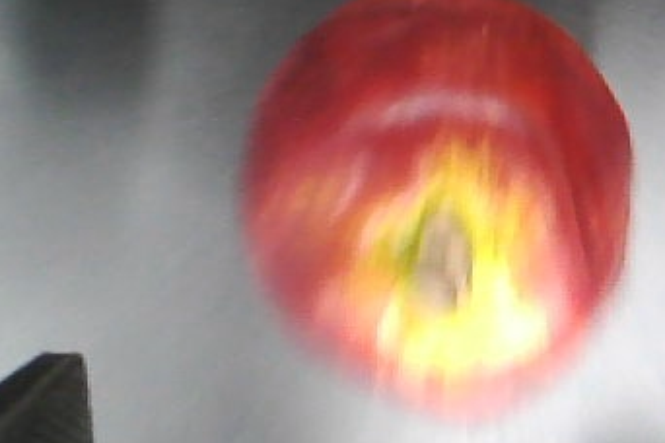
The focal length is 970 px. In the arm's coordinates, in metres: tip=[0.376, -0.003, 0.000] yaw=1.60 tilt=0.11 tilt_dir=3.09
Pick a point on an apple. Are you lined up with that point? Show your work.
Apple: at (440, 164)
Where the gripper would land: (412, 351)
Gap right in the picture ~ 0.004 m
Gap up in the picture ~ 0.027 m
Picture right, in the arm's axes = (cos(yaw), sin(yaw)) = (cos(1.60), sin(1.60)) = (-0.029, 1.000)
Picture up, in the arm's axes = (-sin(yaw), cos(yaw)) = (-1.000, -0.029)
Move = gap right * picture right + gap up * picture up = 0.004 * (-0.029, 1.000) + 0.027 * (-1.000, -0.029) = (-0.027, 0.003) m
Target = tip + move = (0.376, -0.003) + (-0.027, 0.003) = (0.349, 0.000) m
Distance to move = sqrt((-0.027)**2 + 0.003**2) = 0.027 m
Lined up (within 0.02 m)? 0.027 >= 0.02, so no
